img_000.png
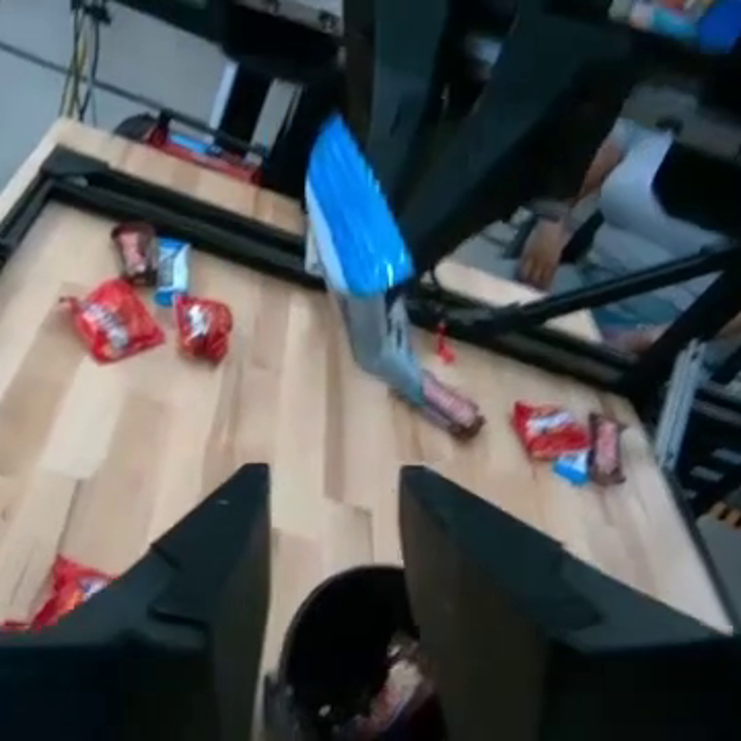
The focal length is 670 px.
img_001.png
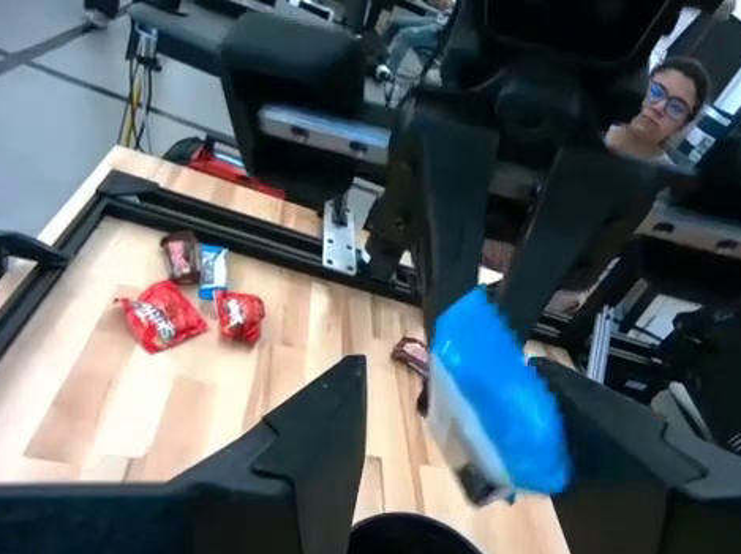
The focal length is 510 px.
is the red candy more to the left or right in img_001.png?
Left.
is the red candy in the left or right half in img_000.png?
Left.
